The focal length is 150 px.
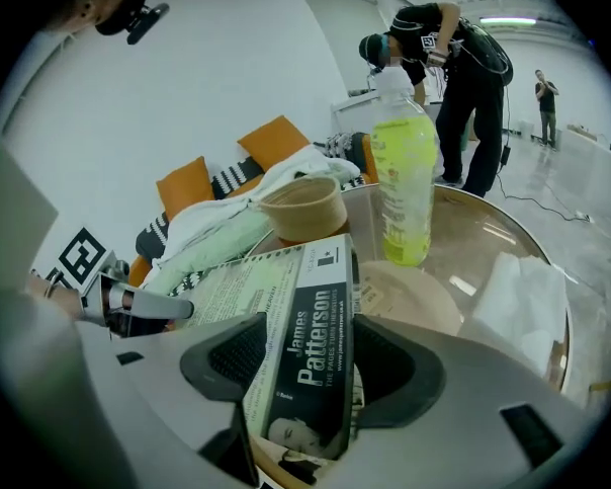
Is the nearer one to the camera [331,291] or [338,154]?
[331,291]

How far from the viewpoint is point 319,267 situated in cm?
13.4

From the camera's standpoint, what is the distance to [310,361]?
0.309ft

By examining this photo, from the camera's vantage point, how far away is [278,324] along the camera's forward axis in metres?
0.117

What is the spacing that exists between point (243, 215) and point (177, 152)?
72.5 cm

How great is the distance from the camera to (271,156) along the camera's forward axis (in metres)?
0.870

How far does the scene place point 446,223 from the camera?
0.687 feet

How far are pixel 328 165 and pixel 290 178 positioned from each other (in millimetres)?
206

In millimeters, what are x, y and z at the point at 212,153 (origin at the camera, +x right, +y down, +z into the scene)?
(-651, -631, 876)

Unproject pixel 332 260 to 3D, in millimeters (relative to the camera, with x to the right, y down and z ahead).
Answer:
(24, 14, 133)

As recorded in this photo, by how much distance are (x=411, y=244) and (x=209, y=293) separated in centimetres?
25.5

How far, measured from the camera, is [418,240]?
0.156 meters

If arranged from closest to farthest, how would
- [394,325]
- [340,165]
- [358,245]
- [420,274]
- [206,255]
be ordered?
[394,325] < [420,274] < [358,245] < [206,255] < [340,165]

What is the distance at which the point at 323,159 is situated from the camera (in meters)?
0.764

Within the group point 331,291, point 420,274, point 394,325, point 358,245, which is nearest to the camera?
point 394,325

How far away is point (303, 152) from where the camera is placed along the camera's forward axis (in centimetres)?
85.9

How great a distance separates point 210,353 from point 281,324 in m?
0.066

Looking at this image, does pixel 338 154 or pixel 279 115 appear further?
pixel 279 115

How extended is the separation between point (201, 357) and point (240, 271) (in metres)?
0.126

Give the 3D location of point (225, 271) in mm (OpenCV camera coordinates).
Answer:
(-107, 37, 189)

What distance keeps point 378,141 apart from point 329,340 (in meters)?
0.169

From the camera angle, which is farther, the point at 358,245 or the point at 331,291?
the point at 358,245

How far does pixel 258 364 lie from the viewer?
94 millimetres
